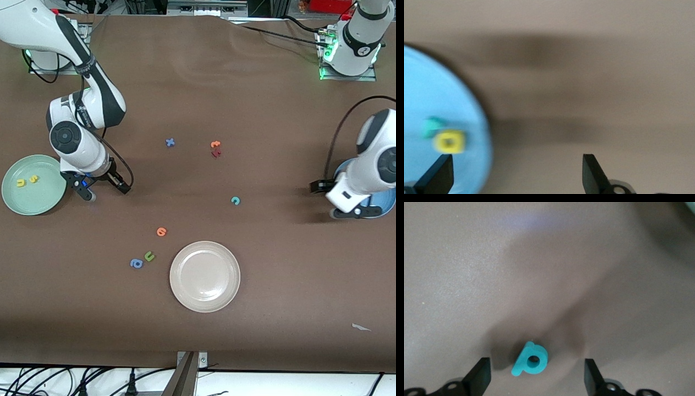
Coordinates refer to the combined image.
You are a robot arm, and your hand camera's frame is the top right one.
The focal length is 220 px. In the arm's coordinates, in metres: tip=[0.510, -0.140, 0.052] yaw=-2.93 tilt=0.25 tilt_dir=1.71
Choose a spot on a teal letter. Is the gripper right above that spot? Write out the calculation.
Teal letter: pixel (433, 125)
Spot straight below the gripper: (522, 118)
Gap right in the picture ≈ -0.088 m
Gap up in the picture ≈ -0.002 m
Picture right, in the arm's axes = (cos(yaw), sin(yaw)) = (cos(-2.93), sin(-2.93)) = (-0.978, -0.210)
Picture up, in the arm's axes = (-sin(yaw), cos(yaw)) = (0.210, -0.978)
Move = gap right × picture right + gap up × picture up = -0.088 × (-0.978, -0.210) + (-0.002) × (0.210, -0.978) = (0.086, 0.020) m
Target = tip + move = (0.510, -0.140) + (0.086, 0.020) = (0.596, -0.120) m
Distance to move = √(0.086² + 0.020²) = 0.088 m
Lined up (within 0.02 m)? 0.088 ≥ 0.02, so no
